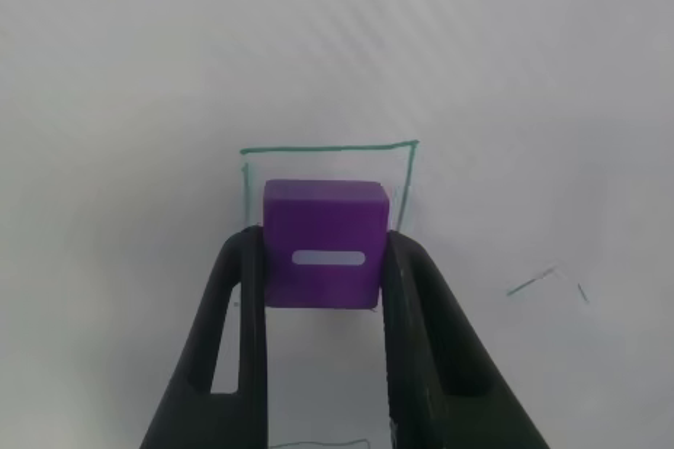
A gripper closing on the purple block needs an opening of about 0.028 meters.
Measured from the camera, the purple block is 0.111 meters away.
